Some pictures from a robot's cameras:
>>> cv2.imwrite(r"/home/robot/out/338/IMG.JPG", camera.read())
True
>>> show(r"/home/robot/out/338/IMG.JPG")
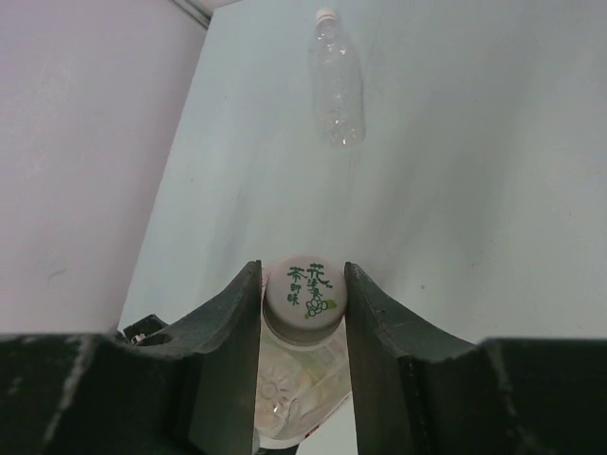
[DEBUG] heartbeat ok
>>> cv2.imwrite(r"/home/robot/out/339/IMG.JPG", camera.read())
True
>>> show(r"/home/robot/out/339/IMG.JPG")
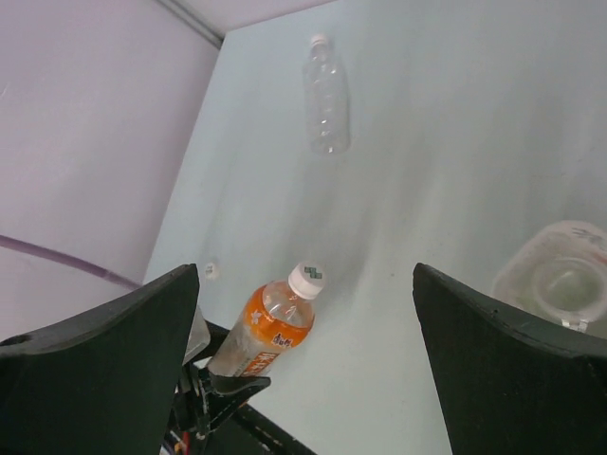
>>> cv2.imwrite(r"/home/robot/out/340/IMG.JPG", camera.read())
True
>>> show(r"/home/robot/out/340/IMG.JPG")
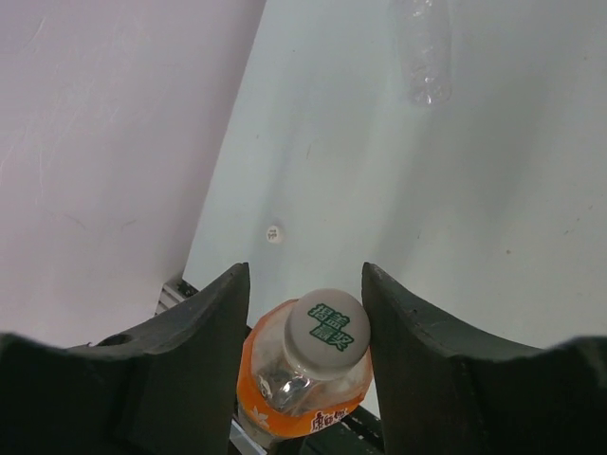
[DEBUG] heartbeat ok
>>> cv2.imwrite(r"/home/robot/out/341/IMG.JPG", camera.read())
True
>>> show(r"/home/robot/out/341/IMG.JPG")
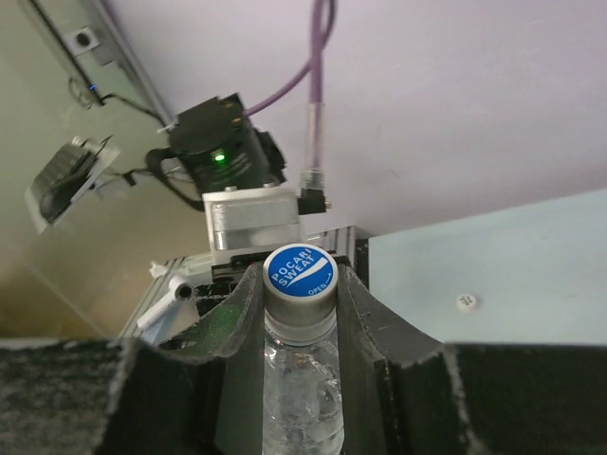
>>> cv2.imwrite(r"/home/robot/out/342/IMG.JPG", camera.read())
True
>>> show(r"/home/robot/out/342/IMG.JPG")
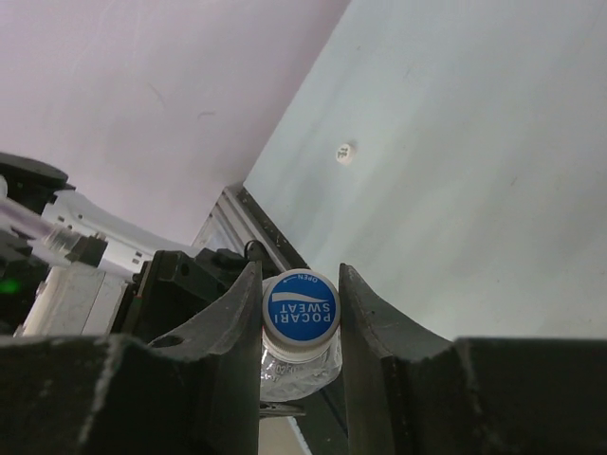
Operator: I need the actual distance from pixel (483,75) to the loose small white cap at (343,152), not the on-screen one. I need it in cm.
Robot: 21.3 centimeters
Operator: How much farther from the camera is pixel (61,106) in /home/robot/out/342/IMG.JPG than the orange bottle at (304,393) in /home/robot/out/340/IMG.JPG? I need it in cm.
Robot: 45.9 centimeters
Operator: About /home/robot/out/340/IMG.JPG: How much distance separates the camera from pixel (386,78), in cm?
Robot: 53.9 centimeters
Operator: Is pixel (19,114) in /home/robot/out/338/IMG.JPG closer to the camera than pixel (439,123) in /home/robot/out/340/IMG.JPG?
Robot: no
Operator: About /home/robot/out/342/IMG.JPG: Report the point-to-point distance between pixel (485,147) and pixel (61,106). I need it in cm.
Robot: 64.8 centimeters
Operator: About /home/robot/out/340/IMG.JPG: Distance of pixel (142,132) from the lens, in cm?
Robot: 71.3 centimeters
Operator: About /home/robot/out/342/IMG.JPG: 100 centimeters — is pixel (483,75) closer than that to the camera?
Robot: yes
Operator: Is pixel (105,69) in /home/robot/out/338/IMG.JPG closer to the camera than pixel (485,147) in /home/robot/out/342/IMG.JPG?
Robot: no
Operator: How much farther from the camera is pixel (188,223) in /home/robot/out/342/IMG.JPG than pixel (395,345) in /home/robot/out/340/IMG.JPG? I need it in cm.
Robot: 74.0 centimeters
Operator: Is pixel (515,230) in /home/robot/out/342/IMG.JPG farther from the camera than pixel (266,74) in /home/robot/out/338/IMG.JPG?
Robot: no
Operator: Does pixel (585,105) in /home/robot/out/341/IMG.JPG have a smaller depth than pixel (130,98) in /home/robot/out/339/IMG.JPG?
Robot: yes
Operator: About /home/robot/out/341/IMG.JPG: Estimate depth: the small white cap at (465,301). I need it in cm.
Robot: 61.9 centimeters
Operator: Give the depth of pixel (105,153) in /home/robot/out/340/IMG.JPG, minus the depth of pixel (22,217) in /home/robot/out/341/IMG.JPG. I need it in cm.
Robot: -34.4 centimeters
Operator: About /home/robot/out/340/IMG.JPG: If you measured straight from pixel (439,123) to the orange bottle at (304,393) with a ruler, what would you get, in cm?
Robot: 41.9 centimeters
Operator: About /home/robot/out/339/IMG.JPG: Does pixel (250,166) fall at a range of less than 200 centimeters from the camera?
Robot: yes
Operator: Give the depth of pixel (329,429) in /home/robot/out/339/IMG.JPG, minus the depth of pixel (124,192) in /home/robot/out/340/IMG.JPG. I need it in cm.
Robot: -24.9 centimeters
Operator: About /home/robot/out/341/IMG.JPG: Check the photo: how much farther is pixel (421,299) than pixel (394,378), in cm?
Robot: 61.4 centimeters
